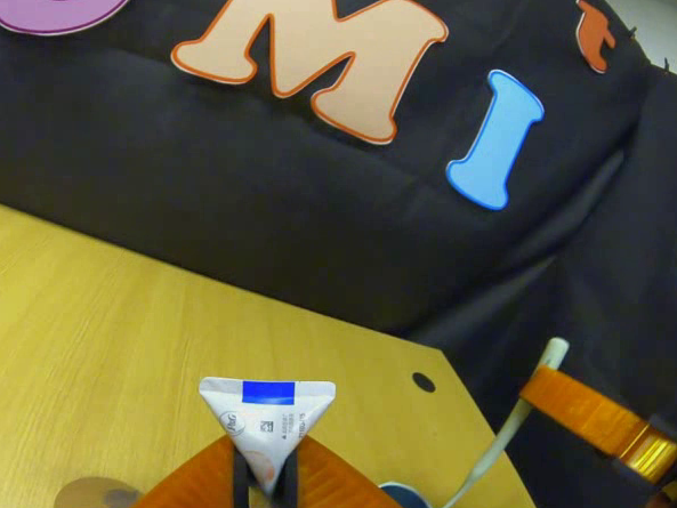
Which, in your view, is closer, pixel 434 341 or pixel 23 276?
pixel 23 276

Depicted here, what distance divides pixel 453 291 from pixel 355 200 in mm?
315

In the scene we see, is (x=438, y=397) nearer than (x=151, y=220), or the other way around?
(x=151, y=220)

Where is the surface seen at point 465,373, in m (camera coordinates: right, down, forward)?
(0.322, 0.322, 0.818)

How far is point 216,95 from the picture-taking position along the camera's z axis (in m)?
0.42

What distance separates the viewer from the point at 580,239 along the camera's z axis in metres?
0.73

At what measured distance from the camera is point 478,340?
31.40 inches

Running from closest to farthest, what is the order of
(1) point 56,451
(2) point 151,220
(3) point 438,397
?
(1) point 56,451 → (2) point 151,220 → (3) point 438,397

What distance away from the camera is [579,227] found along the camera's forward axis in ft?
2.40

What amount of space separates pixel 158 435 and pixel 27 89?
1.726 ft

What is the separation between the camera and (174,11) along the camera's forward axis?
1.122ft

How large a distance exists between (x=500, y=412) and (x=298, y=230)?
0.64m

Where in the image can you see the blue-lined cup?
[404,499]

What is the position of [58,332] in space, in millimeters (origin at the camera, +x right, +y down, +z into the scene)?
(-313, 97, 315)

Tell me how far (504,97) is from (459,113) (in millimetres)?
106

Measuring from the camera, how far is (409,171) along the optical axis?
0.56 meters

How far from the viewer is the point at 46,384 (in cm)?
24.9

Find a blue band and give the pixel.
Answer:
(268, 393)

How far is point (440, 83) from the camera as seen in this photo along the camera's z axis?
19.80 inches
